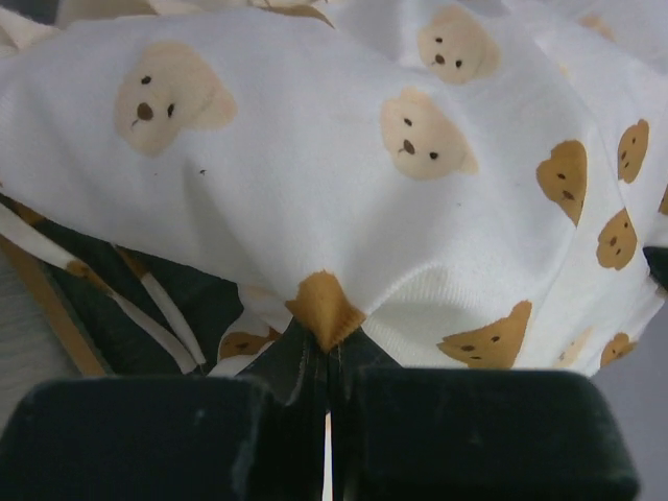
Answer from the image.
Camera distance of pixel (316, 326)? [centimetres] A rough figure will do.
Answer:
11
how far away is pixel (276, 224) from the camera in this shot
[centimetres] A rough figure will do.
Answer:
12
So how far away from us is pixel (264, 200) in this picture? [centimetres] A rough figure will do.
Answer:
12
